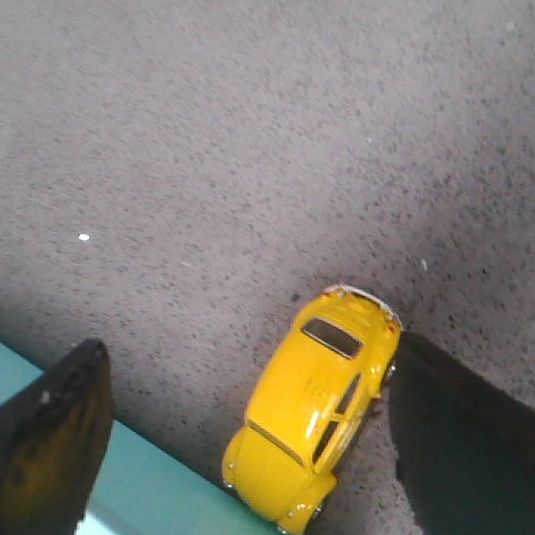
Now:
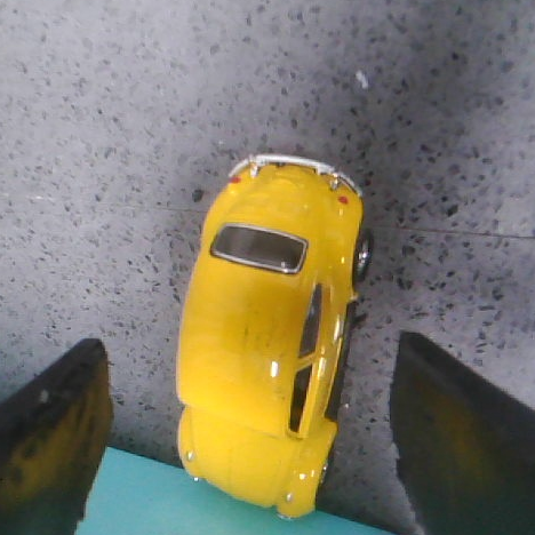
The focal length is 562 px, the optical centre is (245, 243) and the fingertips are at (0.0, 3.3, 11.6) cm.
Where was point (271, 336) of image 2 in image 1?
[323, 390]
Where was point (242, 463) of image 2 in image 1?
[268, 477]
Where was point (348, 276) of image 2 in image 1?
[379, 377]
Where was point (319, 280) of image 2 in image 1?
[361, 371]
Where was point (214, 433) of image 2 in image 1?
[257, 450]
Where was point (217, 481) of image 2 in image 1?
[244, 489]
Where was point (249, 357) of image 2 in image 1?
[304, 400]
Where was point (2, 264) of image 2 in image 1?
[141, 299]
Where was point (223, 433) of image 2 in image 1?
[263, 451]
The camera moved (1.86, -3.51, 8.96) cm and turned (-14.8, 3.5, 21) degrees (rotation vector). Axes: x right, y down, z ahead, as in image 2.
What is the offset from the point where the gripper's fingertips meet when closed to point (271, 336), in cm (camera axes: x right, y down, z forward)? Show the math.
Same point in image 1: (323, 390)
Lens distortion: small
Without the rotation = (323, 390) rotated by (14.8, -3.5, -21) degrees = (307, 214)
Parallax in y = 214 - 336 = -122 px
Pixels from centre = 214 - 243 = -29 px
Depth = (focal length × move down - pixels from centre × move ahead) / parallax = (562 × (-3.51) - (-29) × 8.96) / (-122) = (-1972.62 - (-259.84)) / (-122) = -1712.78 / (-122) = 14.0 cm
Right of the camera = (x - centre x) × depth / focal length = (271 - 245) × 14.0 / 562 = 0.6 cm
Down from the camera = (y - centre y) × depth / focal length = (336 - 243) × 14.0 / 562 = 2.3 cm
Offset = (right, down, depth) - fingertips = (0.6, 2.3, 14.0) - (0.0, 3.3, 11.6) = (0.6, -1.0, 2.4) cm
Is that point where the fingertips would close? no
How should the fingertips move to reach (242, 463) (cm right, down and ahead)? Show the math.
Same point in image 1: (268, 477)
Lens distortion: small
Without the rotation = (268, 477) rotated by (14.8, -3.5, -21) degrees = (285, 307)
Parallax in y = 307 - 463 = -156 px
Pixels from centre = 307 - 243 = 64 px
Depth = (focal length × move down - pixels from centre × move ahead) / parallax = (562 × (-3.51) - 64 × 8.96) / (-156) = (-1972.62 - 573.44) / (-156) = -2546.06 / (-156) = 16.3 cm
Right of the camera = (x - centre x) × depth / focal length = (242 - 245) × 16.3 / 562 = -0.1 cm
Down from the camera = (y - centre y) × depth / focal length = (463 - 243) × 16.3 / 562 = 6.4 cm
Offset = (right, down, depth) - fingertips = (-0.1, 6.4, 16.3) - (0.0, 3.3, 11.6) = (-0.1, 3.1, 4.7) cm
Is that point where the fingertips would close? no
